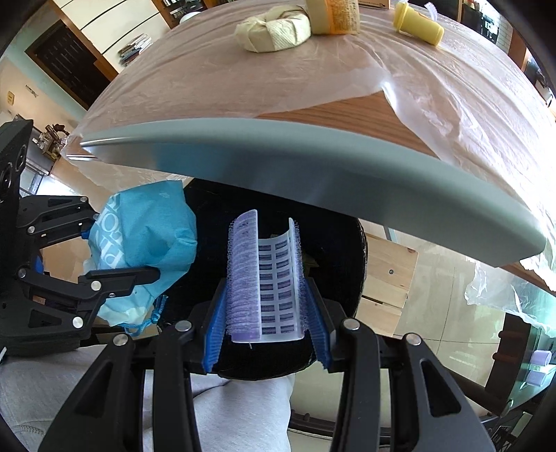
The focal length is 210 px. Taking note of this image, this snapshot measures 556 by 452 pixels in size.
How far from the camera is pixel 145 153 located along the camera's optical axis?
95 mm

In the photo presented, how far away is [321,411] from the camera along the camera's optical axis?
0.654 meters

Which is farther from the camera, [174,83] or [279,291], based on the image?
[174,83]

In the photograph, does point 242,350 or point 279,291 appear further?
point 242,350

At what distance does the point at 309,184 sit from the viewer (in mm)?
71

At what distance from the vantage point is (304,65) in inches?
3.63

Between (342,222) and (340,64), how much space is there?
0.126 m

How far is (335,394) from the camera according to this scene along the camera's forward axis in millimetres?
672

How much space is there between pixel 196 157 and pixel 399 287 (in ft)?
1.361

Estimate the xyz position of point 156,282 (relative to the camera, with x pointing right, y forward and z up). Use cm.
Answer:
(-8.1, 13.8, -3.5)

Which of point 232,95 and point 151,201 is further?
point 151,201

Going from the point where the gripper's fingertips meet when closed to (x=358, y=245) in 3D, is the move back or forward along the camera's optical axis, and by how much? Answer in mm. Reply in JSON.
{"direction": "forward", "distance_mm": 38}

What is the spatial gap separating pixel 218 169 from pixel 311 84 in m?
0.063

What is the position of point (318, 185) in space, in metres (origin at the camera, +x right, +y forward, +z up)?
(0.017, 0.069, 0.016)

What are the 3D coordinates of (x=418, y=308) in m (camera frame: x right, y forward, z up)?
(0.651, 0.714, -0.321)

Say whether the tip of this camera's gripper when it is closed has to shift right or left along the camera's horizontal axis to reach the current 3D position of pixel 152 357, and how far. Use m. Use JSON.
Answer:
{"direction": "left", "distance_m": 0.041}

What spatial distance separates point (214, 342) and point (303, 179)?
0.067 meters

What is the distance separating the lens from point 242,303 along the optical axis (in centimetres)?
8.9

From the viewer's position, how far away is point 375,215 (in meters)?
0.071

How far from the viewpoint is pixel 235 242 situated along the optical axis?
11.0cm

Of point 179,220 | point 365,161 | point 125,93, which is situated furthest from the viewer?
point 125,93

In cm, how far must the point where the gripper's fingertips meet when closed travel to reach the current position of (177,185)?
9.4

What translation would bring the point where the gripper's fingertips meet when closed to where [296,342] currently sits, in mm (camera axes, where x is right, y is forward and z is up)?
(23, 34, -55)

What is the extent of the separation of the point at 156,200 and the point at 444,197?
144 millimetres

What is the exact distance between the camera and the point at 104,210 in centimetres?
11.8

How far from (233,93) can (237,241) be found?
3.22 inches

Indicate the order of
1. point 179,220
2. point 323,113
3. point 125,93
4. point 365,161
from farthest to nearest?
point 125,93 → point 179,220 → point 323,113 → point 365,161
